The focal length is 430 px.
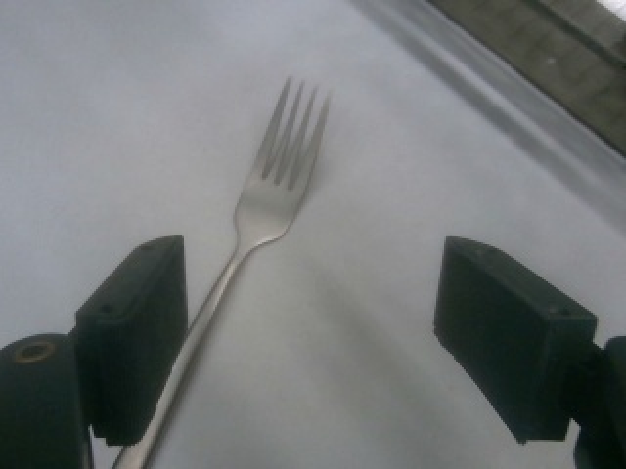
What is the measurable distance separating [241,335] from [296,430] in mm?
38

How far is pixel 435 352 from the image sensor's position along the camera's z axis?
0.504 ft

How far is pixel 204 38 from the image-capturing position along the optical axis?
0.193 m

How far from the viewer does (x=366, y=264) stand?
16.3 cm

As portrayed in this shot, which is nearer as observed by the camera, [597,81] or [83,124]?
[597,81]

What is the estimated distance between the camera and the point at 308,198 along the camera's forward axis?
170 mm

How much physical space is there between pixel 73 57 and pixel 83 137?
0.045 m

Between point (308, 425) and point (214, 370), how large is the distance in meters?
0.038

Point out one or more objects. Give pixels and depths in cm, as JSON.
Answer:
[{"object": "fork", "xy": [274, 196], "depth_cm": 17.0}]

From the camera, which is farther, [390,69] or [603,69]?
[390,69]

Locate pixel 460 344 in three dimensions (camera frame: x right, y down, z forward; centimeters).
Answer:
(3.1, 2.4, 9.4)

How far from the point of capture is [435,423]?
5.81 inches

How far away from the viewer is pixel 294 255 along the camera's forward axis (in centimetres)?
16.4

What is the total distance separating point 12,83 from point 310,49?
0.468ft

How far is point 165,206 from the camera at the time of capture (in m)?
0.171

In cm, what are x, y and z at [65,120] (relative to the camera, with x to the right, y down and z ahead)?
(-11.3, -5.2, 18.4)

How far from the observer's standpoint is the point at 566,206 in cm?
16.7
